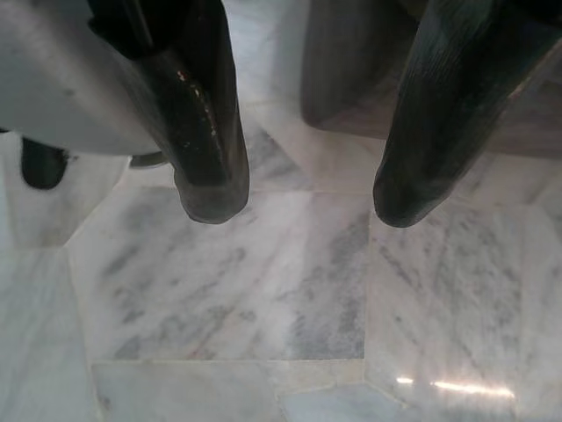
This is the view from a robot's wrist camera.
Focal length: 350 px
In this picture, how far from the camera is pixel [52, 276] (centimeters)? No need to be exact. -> 60cm
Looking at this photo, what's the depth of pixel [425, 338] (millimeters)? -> 664mm
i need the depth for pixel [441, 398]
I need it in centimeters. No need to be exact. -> 67cm
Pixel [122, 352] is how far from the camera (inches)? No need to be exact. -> 24in
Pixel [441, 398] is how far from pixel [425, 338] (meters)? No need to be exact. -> 0.13m
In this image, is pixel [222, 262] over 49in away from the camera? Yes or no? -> No
